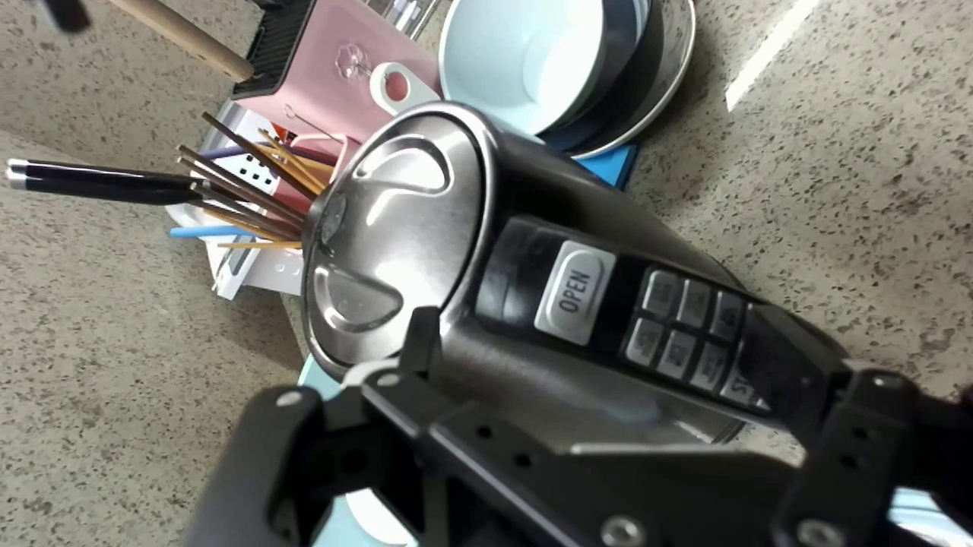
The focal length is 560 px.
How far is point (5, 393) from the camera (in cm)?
40.6
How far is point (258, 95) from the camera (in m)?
0.40
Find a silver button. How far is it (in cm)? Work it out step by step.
Pixel: (647, 333)
Edge pixels: (636, 362), (651, 322)
Size in the image = √((651 − 636)² + (362 − 322)²) = 43 px
Physical size ≈ 1.3 cm
Distance from the camera = focal length × physical size / size in the image = 560 × 1.3 / 43 = 16.9 cm
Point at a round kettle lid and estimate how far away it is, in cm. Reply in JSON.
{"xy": [400, 210], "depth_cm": 20.8}
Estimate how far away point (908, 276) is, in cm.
30.7
